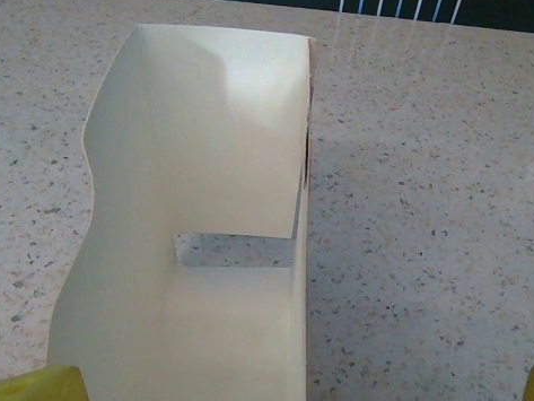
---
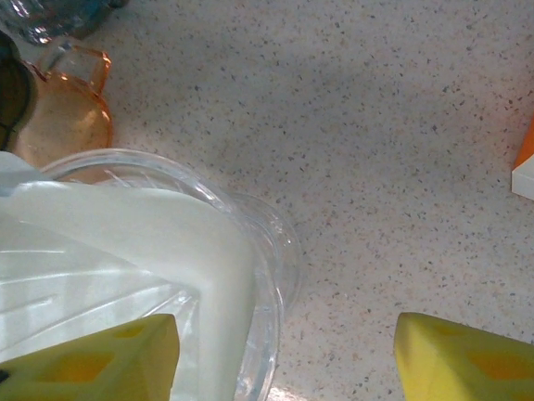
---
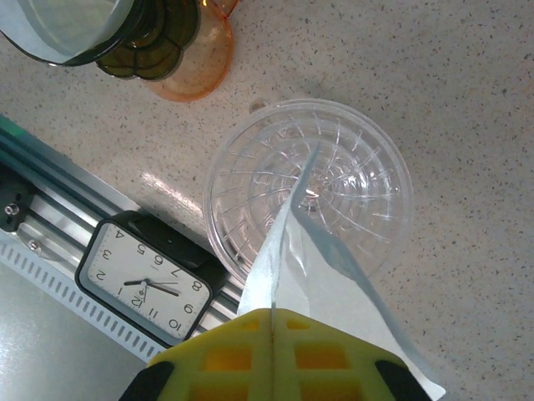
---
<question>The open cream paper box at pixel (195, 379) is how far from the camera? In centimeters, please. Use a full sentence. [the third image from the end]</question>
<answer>The camera sees the open cream paper box at pixel (195, 379) at a depth of 16.6 centimetres.</answer>
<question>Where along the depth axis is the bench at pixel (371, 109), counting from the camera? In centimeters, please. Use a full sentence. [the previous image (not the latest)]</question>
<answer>As far as I can tell, the bench at pixel (371, 109) is 27.5 centimetres from the camera.</answer>
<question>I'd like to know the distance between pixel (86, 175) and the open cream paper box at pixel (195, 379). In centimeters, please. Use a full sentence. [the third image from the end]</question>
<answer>Taking depth into account, pixel (86, 175) and the open cream paper box at pixel (195, 379) are 13.4 centimetres apart.</answer>
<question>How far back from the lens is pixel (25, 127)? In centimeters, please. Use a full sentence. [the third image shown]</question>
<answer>Along the camera's viewing axis, pixel (25, 127) is 38.0 centimetres out.</answer>
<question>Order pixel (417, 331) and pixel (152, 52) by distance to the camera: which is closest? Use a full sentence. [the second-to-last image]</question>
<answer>Of the two, pixel (417, 331) and pixel (152, 52), the one nearest the camera is pixel (417, 331).</answer>
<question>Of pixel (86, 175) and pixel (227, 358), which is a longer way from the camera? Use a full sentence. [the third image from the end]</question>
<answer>Between pixel (86, 175) and pixel (227, 358), the greater distance from the camera belongs to pixel (86, 175).</answer>
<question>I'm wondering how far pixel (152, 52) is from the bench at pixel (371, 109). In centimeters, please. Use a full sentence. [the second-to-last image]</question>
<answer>The distance of the bench at pixel (371, 109) from pixel (152, 52) is about 18.7 centimetres.</answer>
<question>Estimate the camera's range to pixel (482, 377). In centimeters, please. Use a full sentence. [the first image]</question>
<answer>The camera sees pixel (482, 377) at a depth of 17.2 centimetres.</answer>
